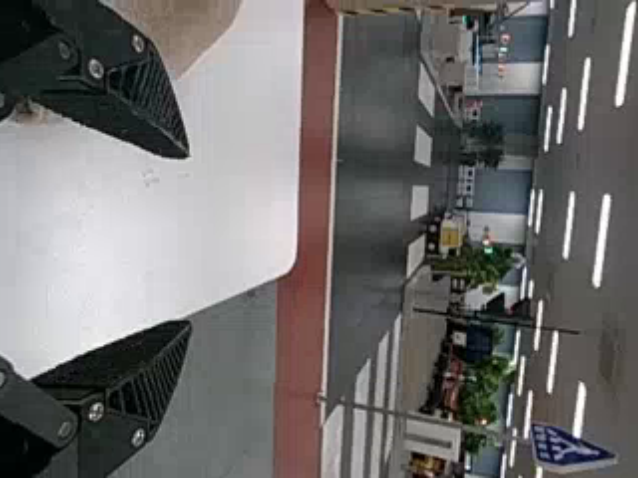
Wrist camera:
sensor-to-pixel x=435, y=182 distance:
910 cm.
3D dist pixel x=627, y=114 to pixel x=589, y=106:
252 cm.
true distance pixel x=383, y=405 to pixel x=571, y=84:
774 cm.
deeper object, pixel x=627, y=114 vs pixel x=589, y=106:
Pixel x=589, y=106.
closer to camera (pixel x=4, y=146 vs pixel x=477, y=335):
Pixel x=4, y=146.
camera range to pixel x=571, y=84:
879 cm.
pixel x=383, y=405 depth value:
583 cm.
